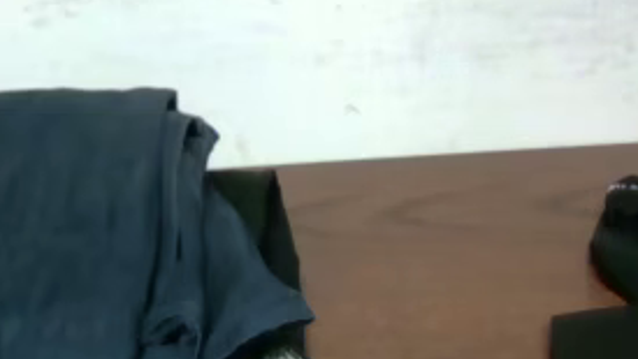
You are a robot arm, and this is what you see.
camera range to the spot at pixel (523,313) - 41cm.
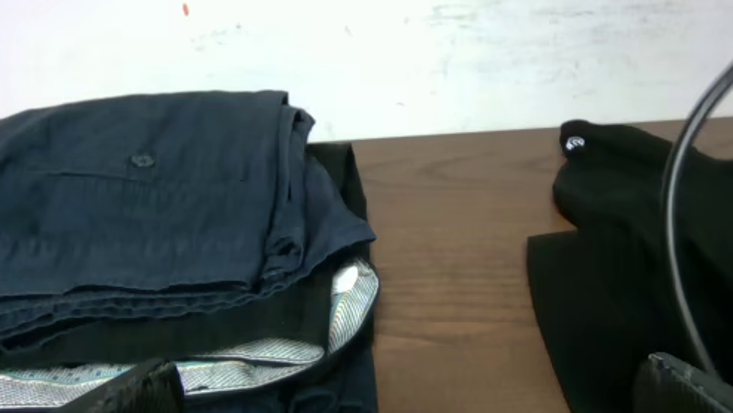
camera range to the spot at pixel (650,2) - 51cm.
